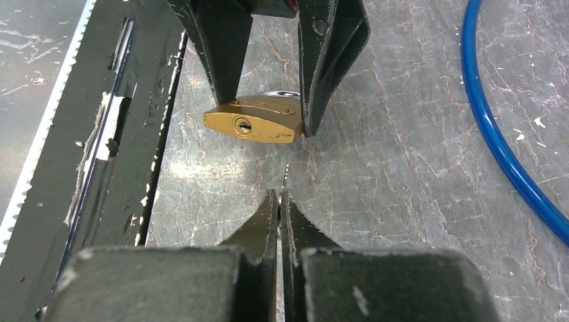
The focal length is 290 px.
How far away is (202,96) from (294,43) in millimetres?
113

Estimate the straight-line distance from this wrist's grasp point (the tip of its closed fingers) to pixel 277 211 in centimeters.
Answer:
3.7

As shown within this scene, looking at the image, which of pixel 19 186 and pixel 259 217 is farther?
pixel 19 186

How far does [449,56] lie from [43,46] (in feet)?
1.44

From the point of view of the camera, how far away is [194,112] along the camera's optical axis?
288mm

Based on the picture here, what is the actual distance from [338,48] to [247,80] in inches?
5.60

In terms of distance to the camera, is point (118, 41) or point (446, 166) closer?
point (446, 166)

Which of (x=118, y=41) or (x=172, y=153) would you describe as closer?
(x=172, y=153)

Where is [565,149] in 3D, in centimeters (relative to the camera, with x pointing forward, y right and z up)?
(25.7, 25.2, 1.1)

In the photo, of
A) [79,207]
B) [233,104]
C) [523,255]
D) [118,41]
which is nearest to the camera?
[233,104]

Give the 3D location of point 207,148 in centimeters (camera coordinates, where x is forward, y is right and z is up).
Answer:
(27.4, -7.2, 1.3)

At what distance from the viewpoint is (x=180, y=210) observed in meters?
0.26

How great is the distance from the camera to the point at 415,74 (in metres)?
0.29

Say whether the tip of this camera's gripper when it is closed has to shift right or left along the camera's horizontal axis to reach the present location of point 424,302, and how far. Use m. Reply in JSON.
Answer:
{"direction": "right", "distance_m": 0.017}

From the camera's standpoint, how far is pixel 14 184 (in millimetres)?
269

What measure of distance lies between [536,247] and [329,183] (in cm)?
17.2

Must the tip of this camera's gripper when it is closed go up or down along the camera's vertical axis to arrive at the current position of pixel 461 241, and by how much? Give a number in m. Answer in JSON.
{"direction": "down", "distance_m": 0.049}

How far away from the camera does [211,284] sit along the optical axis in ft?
0.10

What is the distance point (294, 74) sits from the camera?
0.973 ft

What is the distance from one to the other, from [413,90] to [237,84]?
17.4 cm

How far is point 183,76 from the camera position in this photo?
0.993 ft

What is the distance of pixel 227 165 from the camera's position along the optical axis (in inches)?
10.52

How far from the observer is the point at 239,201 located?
255mm

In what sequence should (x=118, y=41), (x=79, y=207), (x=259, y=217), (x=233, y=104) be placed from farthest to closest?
(x=118, y=41) → (x=79, y=207) → (x=233, y=104) → (x=259, y=217)

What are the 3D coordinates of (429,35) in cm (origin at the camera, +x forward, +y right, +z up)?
(30.6, 15.6, 13.4)

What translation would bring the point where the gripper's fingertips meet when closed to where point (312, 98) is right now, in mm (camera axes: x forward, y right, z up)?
(28, 19, 56)

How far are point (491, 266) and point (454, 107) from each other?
144mm
